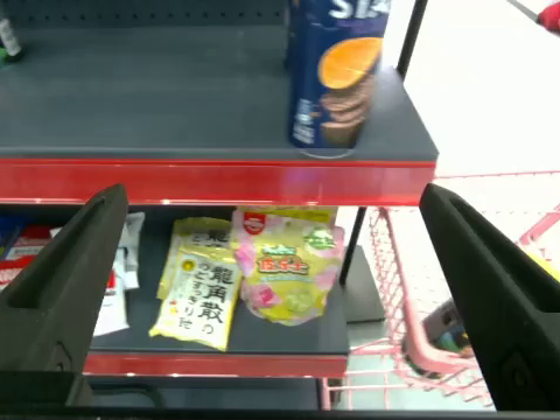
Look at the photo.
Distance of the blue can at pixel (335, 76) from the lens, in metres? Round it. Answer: 0.27 metres
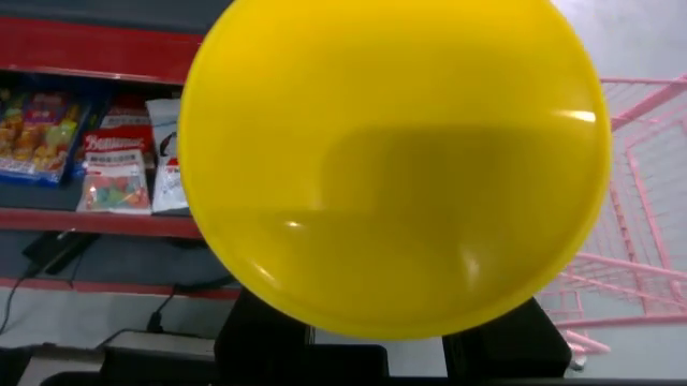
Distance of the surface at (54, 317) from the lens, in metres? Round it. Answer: 0.99 metres
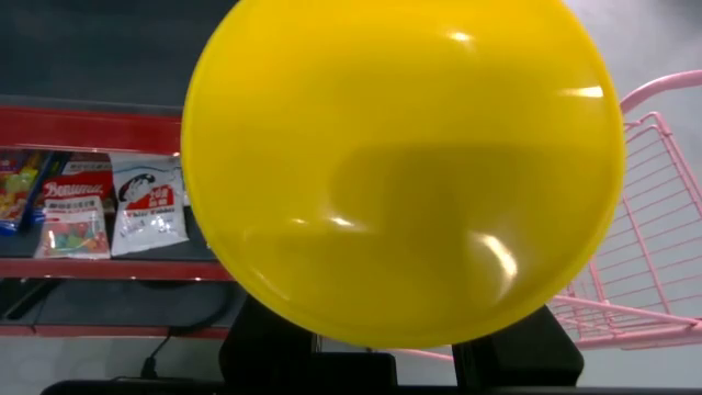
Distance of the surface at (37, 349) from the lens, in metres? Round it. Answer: 1.01 metres
